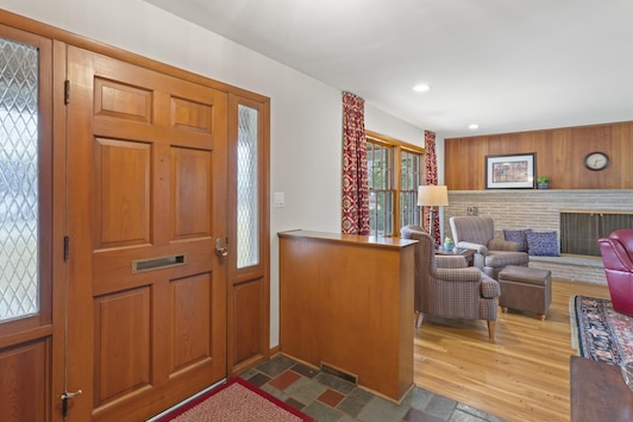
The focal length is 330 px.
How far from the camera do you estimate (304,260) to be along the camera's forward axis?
2.61 meters

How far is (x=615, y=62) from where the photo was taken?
2663 mm

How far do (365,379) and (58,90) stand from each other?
244 cm

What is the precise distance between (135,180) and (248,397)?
1.53 m

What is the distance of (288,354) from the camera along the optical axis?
273cm

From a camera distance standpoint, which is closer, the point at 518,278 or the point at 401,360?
the point at 401,360

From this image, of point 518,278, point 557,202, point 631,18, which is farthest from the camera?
point 557,202

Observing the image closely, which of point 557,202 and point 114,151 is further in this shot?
point 557,202

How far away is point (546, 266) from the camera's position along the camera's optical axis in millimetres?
5169

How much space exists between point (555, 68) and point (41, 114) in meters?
3.72

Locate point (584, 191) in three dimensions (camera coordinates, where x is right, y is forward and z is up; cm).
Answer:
(434, 515, 31)

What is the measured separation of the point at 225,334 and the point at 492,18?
2753 millimetres

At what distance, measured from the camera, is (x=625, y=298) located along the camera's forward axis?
3424mm

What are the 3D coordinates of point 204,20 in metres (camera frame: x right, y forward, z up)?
(-0.72, 2.08, 1.23)

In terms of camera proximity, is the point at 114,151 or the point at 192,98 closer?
the point at 114,151

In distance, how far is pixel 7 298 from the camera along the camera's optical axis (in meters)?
1.50

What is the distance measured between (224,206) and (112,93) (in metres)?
0.92

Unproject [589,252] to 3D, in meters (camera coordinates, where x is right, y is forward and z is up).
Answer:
(4.46, 5.23, -0.67)

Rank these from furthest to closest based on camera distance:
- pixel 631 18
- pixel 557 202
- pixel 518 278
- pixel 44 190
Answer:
pixel 557 202
pixel 518 278
pixel 631 18
pixel 44 190

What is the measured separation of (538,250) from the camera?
5356mm

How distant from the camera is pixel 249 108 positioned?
97.5 inches

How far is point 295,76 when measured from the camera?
2.89 meters

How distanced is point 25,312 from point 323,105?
2656 mm
